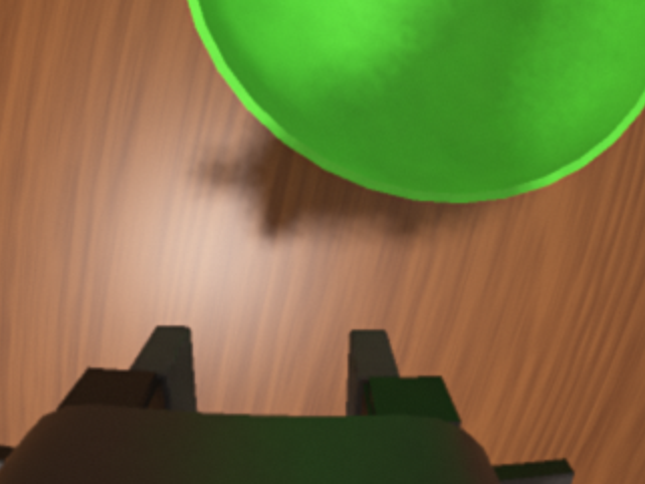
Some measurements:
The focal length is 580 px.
**Question:** How much more forward travel do the fingers need to be level with the surface at (228, 159), in centimetres?
**Answer:** I'd say 10.1 cm.

**Question:** Check whether the surface at (398, 199) sits less than 7 cm away from the jaw tips. (Y/N)
**Answer:** N

**Question:** What's the sideways correction so the jaws line up with the surface at (228, 159), in centimetres?
**Answer:** Probably 2.4 cm to the left.

